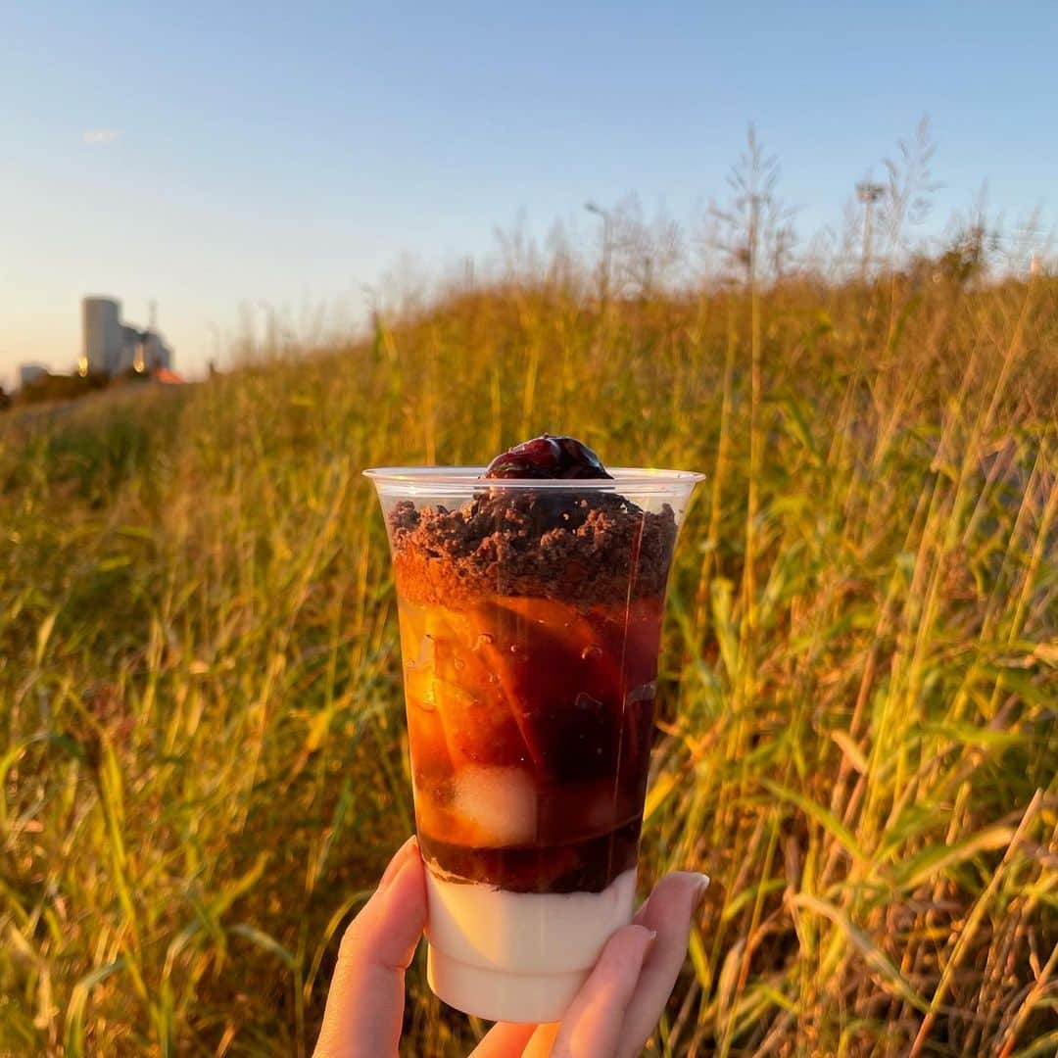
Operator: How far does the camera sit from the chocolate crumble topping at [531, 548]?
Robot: around 31.8 centimeters
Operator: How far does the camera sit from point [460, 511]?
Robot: around 32.5 centimeters
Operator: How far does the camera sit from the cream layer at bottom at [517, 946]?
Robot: around 33.6 centimeters
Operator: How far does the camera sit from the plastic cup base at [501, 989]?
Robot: around 34.0 centimeters
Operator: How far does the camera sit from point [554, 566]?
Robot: around 32.0 centimeters
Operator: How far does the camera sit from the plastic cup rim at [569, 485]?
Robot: around 31.4 centimeters
